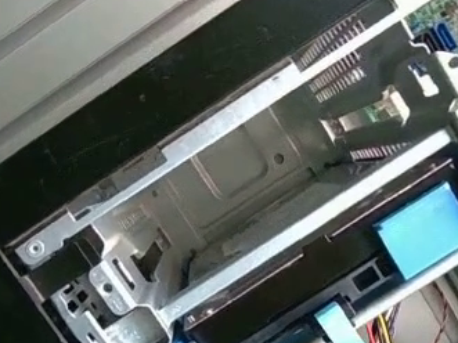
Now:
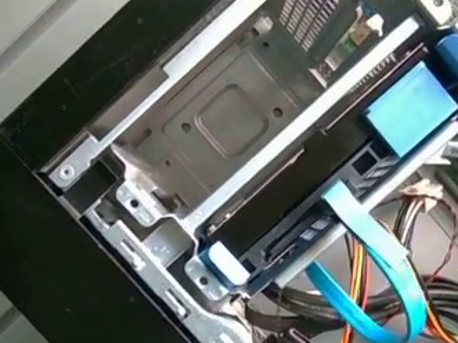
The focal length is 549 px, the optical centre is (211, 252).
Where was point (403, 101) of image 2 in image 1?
[419, 222]
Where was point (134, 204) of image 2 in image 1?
[108, 288]
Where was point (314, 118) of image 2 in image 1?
[321, 221]
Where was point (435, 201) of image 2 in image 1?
hidden
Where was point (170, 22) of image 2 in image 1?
[177, 105]
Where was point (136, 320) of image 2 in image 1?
out of view
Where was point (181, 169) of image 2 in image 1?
[168, 201]
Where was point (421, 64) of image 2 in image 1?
[445, 185]
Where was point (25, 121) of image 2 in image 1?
out of view
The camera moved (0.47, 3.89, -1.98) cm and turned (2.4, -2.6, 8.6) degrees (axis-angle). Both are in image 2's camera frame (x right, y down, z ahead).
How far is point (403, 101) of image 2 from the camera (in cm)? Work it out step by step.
Match in image 1: (419, 222)
Lens distortion: small
Corrected for the turn = (419, 222) rotated by (-2.4, 2.6, -8.6) degrees = (442, 211)
Disparity in y = 211 - 101 = 110 px
Pixels from centre = 211 - 252 = -41 px
Depth = (focal length * move down - pixels from centre * move ahead) / disparity = (549 * 3.89 - (-41) * (-1.98)) / 110 = (2135.61 - 81.18) / 110 = 2054.43 / 110 = 18.7 cm
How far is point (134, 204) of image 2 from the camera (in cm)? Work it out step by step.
Match in image 1: (108, 288)
Lens distortion: small
Corrected for the turn = (108, 288) rotated by (-2.4, 2.6, -8.6) degrees = (141, 324)
Disparity in y = 324 - 204 = 120 px
Pixels from centre = 324 - 252 = 72 px
Depth = (focal length * move down - pixels from centre * move ahead) / disparity = (549 * 3.89 - 72 * (-1.98)) / 120 = (2135.61 - (-142.56)) / 120 = 2278.17 / 120 = 19.0 cm
